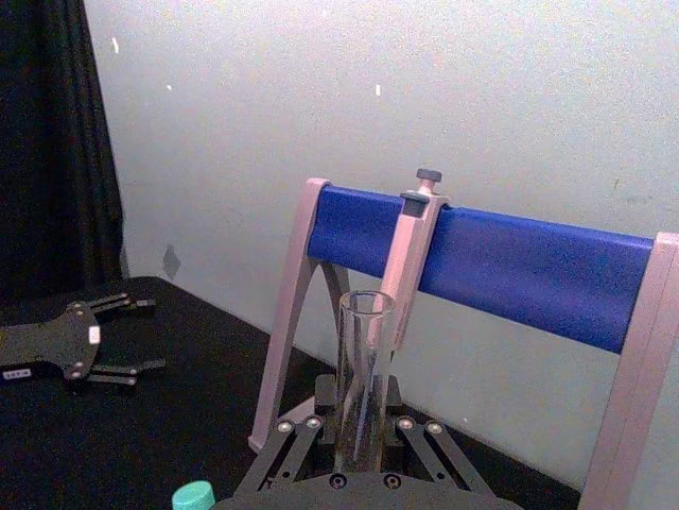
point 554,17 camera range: 33.2 centimeters
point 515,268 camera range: 27.6 centimeters
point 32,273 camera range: 87.8 centimeters
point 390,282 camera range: 30.2 centimeters
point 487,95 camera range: 37.8 centimeters
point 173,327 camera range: 66.6 centimeters
